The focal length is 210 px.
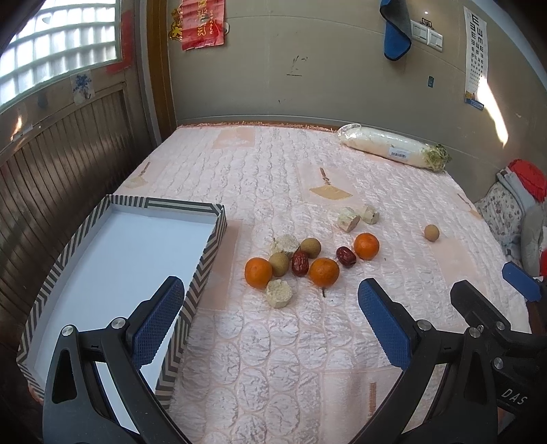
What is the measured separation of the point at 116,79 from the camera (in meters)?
0.38

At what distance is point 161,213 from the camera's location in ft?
0.94

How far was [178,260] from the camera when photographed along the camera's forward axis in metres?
0.24

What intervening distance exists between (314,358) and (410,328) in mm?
137

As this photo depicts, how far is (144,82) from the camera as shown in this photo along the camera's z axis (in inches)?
19.67

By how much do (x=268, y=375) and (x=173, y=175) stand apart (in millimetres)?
381

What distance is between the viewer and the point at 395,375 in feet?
0.46

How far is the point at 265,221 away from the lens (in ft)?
0.97

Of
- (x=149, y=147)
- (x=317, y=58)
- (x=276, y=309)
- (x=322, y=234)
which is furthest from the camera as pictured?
(x=149, y=147)

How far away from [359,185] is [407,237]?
0.465 feet

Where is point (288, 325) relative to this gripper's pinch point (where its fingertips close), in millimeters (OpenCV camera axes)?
(18, 66, 59)

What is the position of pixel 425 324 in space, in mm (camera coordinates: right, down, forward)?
(62, 41, 60)

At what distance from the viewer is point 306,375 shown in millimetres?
154

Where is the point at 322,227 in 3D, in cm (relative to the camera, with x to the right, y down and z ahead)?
(7.4, 0.6, 29.1)

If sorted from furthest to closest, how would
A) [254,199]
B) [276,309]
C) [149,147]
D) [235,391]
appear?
[149,147], [254,199], [276,309], [235,391]

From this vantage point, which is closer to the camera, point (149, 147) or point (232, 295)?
point (232, 295)

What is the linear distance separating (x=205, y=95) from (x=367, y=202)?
2.249ft

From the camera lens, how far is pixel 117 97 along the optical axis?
41.2cm

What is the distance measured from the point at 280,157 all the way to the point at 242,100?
413mm

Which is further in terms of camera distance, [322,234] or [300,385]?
[322,234]

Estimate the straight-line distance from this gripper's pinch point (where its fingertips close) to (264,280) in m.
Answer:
0.08

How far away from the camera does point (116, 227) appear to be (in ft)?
0.89

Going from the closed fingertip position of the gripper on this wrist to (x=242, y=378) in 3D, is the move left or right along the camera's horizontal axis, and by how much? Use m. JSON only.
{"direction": "left", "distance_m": 0.024}

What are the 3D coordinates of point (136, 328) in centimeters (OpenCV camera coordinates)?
(-5.1, 4.0, 6.1)

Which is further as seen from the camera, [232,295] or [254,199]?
[254,199]

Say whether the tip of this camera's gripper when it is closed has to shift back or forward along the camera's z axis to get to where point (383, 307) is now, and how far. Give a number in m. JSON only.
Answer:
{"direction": "back", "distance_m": 0.053}

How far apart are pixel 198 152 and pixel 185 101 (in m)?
0.41
